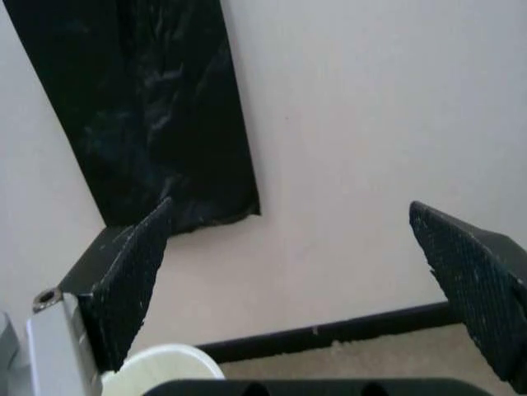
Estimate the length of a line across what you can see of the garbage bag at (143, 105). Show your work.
True size ~ 32.4 cm
Endpoints: (61, 122), (236, 88)
Size in the image = sqrt((236 - 61)**2 + (122 - 88)**2) = 178 px
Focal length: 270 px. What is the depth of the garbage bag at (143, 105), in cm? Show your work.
Distance = focal length * true size / size in the image = 270 * 32.4 / 178 = 49.1 cm
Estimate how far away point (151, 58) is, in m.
0.44
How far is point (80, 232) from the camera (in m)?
0.61
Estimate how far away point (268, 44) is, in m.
0.46
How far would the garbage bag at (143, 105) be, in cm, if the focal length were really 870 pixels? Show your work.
Distance = focal length * true size / size in the image = 870 * 32.4 / 178 = 158.4 cm
